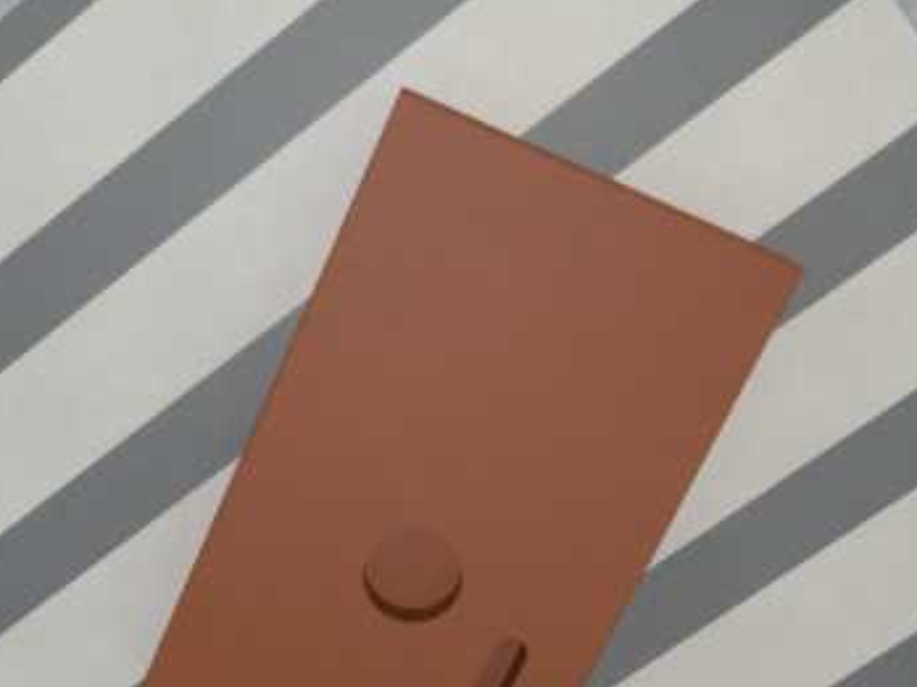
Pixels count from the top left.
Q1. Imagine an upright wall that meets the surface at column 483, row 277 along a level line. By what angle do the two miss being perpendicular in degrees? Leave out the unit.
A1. 0

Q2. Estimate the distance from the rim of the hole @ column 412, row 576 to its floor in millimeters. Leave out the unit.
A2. 5

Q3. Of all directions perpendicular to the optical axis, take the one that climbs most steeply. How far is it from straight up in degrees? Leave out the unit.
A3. 77

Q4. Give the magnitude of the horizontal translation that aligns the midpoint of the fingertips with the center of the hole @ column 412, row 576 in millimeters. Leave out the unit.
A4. 14

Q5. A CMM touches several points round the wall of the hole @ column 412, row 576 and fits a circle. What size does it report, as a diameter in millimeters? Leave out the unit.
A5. 14

